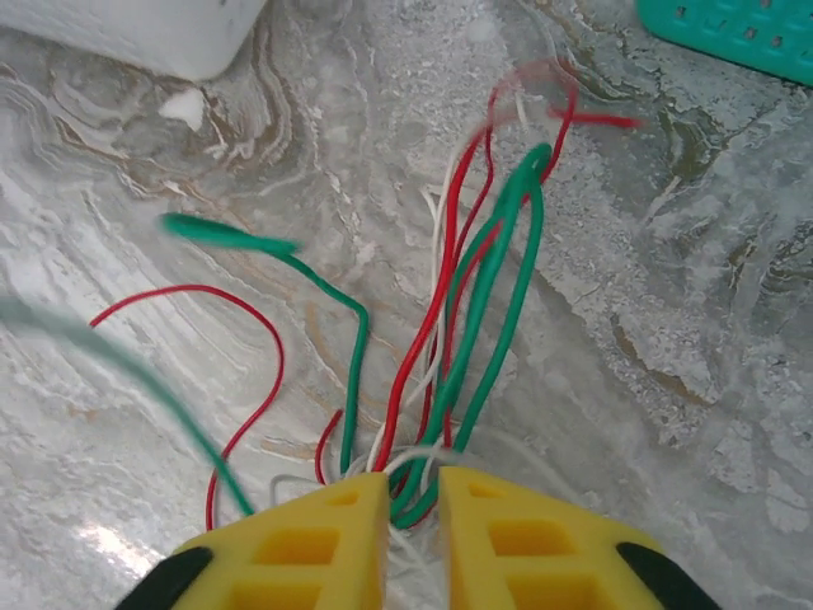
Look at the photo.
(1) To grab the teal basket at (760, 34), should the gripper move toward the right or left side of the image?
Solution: right
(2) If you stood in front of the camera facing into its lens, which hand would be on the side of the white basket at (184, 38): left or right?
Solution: right
